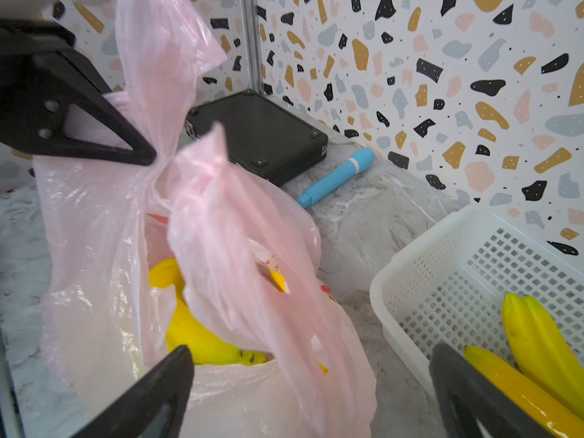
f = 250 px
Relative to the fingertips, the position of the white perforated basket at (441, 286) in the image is higher.
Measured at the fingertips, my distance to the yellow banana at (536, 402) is 26.2 cm.
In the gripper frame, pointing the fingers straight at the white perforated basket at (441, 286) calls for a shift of 20.3 cm to the right and 18.0 cm down.
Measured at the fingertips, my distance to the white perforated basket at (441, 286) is 36.6 cm.
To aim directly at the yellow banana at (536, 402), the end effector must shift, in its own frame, down.
